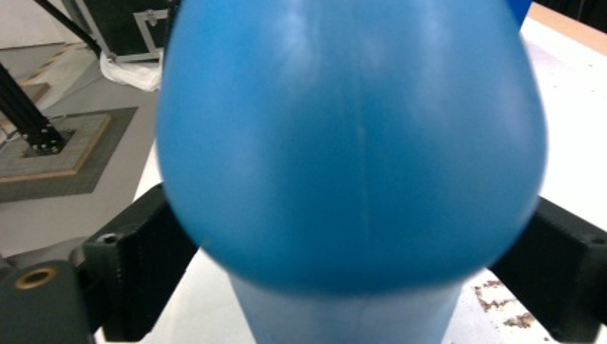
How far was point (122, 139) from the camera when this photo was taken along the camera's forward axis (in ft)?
4.641

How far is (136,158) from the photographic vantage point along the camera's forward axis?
1.314 metres

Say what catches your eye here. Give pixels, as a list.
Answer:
- rounded blue bottle (351,144)

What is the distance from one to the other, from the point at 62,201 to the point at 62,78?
115.2 centimetres

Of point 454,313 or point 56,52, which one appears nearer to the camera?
point 454,313

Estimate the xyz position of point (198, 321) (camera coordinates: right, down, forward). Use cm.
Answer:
(-6.0, 8.6, 17.8)

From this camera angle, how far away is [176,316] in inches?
7.15

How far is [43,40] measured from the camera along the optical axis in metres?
2.357

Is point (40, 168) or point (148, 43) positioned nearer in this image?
point (40, 168)

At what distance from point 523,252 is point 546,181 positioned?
200 millimetres

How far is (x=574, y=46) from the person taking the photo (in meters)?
0.375

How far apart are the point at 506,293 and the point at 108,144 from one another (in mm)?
1591

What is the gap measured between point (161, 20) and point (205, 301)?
5.905ft

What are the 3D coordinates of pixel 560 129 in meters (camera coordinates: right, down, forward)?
(0.224, -0.036, 0.269)

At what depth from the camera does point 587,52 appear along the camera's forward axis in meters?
0.363

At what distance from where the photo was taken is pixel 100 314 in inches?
2.49

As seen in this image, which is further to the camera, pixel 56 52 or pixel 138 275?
pixel 56 52

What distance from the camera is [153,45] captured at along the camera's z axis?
1706 millimetres
